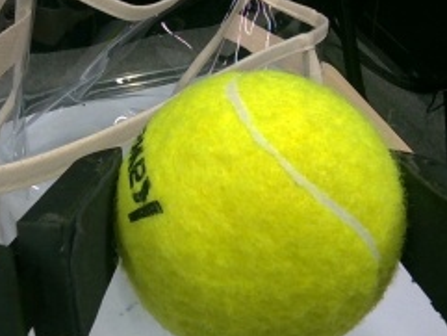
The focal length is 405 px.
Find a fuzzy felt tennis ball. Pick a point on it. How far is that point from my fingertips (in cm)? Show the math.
Where the fingertips would meet: pixel (251, 175), depth: about 11.2 cm
Fuzzy felt tennis ball: pixel (264, 216), depth: about 7.0 cm
Forward = object depth - fingertip depth = 7.0 - 11.2 = -4.2 cm
Right of the fingertips: about -0.1 cm
Down from the fingertips: about 0.5 cm
Distance = sqrt(forward^2 + right^2 + down^2) = sqrt((-4.2)^2 + (-0.1)^2 + 0.5^2) = 4.2 cm
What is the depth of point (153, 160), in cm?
8.0
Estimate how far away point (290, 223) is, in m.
0.07
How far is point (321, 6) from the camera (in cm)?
144.4
